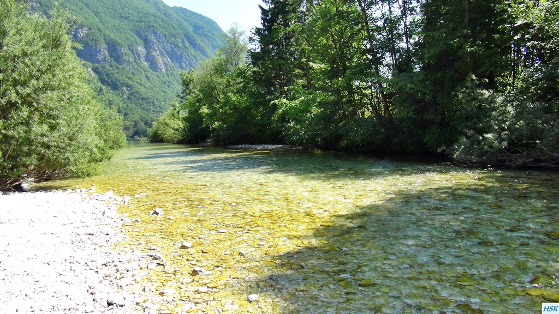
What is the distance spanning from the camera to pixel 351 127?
2144 cm

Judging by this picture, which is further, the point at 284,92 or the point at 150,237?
the point at 284,92

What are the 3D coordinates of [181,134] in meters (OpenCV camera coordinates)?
(-20.34, -4.70, 63.12)

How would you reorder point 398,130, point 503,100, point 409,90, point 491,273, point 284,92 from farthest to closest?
1. point 284,92
2. point 398,130
3. point 409,90
4. point 503,100
5. point 491,273

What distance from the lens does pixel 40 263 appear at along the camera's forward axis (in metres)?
4.98

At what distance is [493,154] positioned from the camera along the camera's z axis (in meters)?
12.7

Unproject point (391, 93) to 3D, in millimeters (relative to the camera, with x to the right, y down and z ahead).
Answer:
(7552, -4281, 20469)

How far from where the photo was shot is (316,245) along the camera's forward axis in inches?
225

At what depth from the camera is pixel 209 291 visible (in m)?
4.20

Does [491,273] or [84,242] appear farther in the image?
[84,242]

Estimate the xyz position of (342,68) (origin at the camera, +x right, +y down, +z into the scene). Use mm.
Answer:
(4735, -6719, 23031)

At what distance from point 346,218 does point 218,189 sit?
5.61 m

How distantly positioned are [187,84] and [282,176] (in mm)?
52250

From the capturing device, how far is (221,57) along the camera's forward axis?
47.9m

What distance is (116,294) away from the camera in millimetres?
4090

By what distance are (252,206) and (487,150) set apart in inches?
408

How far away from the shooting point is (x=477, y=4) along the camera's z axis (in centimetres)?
1483

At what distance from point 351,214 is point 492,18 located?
1377cm

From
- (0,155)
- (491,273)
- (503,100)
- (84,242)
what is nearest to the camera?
(491,273)

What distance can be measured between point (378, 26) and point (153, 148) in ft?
144

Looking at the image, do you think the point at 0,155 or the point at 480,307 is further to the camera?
the point at 0,155

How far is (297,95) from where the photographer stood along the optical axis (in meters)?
29.6

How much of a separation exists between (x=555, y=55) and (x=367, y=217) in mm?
11142
